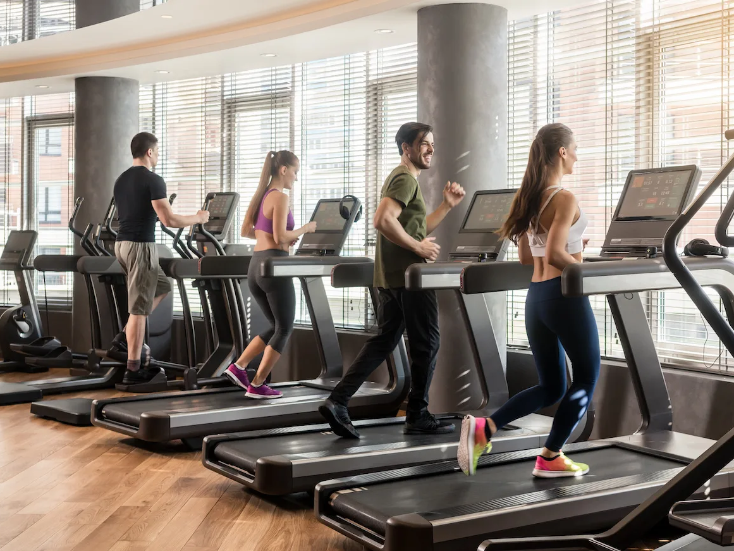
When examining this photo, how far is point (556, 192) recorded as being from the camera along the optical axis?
3032mm

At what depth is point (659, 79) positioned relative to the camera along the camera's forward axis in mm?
4692

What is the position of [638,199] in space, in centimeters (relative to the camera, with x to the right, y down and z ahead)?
(120, -34, 363)

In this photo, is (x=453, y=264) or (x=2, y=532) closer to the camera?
(x=2, y=532)

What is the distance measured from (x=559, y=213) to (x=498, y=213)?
125 cm

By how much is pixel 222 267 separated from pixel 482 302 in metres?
1.81

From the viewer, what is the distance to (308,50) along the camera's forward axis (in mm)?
6186

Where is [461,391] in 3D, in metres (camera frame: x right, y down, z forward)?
(0.58, 0.71, 4.98)

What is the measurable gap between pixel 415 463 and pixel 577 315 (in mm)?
1113

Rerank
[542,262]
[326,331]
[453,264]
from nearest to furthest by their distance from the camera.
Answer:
1. [542,262]
2. [453,264]
3. [326,331]

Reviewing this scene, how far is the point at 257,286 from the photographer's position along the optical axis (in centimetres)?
483

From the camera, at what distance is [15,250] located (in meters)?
7.29

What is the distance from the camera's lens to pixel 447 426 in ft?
13.3

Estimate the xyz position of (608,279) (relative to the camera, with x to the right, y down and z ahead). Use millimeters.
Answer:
(851, 13, 2885)

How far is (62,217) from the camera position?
8467 mm

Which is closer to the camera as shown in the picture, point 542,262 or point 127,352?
point 542,262

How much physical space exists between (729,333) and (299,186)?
515cm

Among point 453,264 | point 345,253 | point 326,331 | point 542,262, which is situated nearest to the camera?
point 542,262

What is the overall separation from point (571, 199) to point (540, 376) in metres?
0.70

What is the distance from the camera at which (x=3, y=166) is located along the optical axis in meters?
8.77

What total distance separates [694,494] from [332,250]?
8.84 feet

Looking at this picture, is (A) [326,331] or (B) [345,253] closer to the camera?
(A) [326,331]

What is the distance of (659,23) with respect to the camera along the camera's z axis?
184 inches
